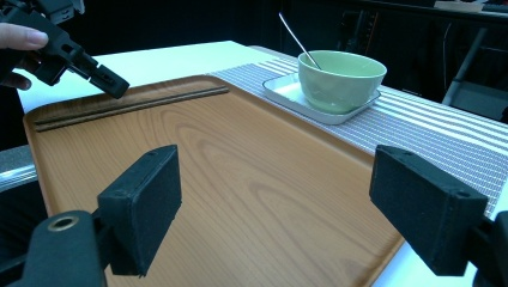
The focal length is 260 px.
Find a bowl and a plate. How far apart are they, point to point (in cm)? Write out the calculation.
Bowl: pixel (339, 86), depth ≈ 32.8 cm
Plate: pixel (286, 81), depth ≈ 46.0 cm
Offset in the image plane ≈ 6.2 cm
Depth offset = 46.0 - 32.8 = 13.2 cm
Total distance = √(offset in the image plane² + depth offset²) = √(6.2² + 13.2²) = 14.6 cm
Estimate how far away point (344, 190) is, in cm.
23.6
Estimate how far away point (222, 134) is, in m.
0.306
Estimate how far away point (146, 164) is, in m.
0.078
